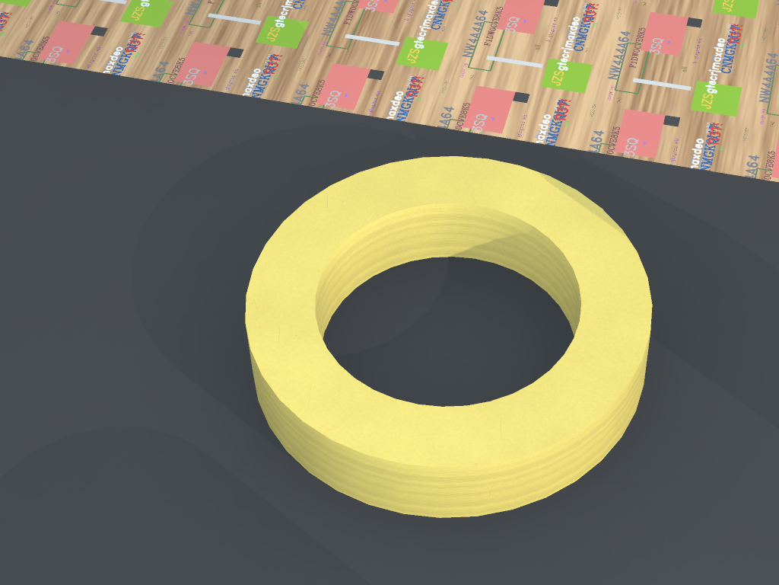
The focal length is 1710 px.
[request] Using depth, how far is the point at (x=700, y=370) from the point at (x=631, y=515)?
[reply] Roughly 5.5 centimeters.
[request] Tell me how much more distant the point at (x=370, y=84) is than the point at (x=379, y=460).
[reply] Roughly 128.4 centimeters.
[request] With the point at (x=469, y=502) as zero, what's the depth of the point at (x=702, y=128)?
[reply] Roughly 121.8 centimeters.
[request] Roughly how far is the point at (x=379, y=460) from the point at (x=702, y=128) in the actual scene?
[reply] Roughly 128.2 centimeters.
